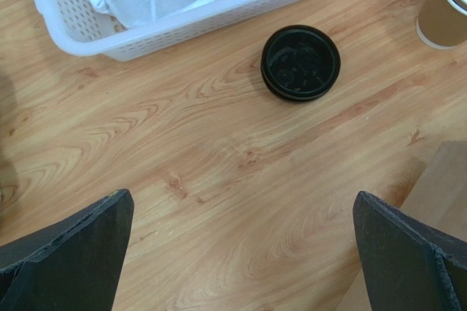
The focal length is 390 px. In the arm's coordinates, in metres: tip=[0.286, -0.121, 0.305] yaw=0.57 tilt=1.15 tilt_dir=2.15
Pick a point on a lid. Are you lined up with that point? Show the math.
Lid: pixel (299, 60)
Going straight down, the gripper lands at: (249, 241)
Error right in the picture ≈ 0.059 m
Error up in the picture ≈ 0.207 m
Picture right, in the arm's axes = (cos(yaw), sin(yaw)) = (cos(0.57), sin(0.57)) = (0.842, 0.540)
Picture up, in the arm's axes = (-sin(yaw), cos(yaw)) = (-0.540, 0.842)
Move = error right · picture right + error up · picture up = 0.059 · (0.842, 0.540) + 0.207 · (-0.540, 0.842) = (-0.062, 0.206) m
New position = tip + move = (0.286, -0.121) + (-0.062, 0.206) = (0.224, 0.085) m
Distance to move = √((-0.062)² + 0.206²) = 0.215 m
Lined up (within 0.02 m)? 0.215 ≥ 0.02, so no
